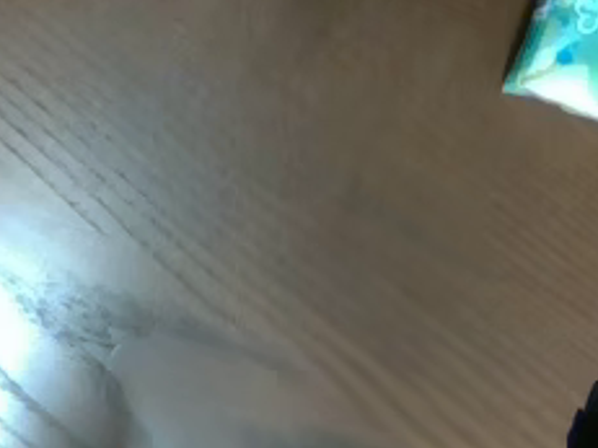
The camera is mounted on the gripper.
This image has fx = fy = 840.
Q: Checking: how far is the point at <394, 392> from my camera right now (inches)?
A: The distance from the camera to the point at <394, 392> is 13.8 in.
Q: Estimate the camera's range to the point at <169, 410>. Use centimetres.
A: The camera sees the point at <169, 410> at a depth of 34.4 cm.
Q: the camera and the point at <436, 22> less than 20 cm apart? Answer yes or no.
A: no
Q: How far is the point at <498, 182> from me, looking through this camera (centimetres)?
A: From the lens, the point at <498, 182> is about 33.9 cm away.
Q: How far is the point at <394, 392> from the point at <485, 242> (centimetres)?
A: A string stretched from the point at <394, 392> to the point at <485, 242> would measure 6.9 cm.
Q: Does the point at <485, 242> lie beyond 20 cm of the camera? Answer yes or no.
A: yes
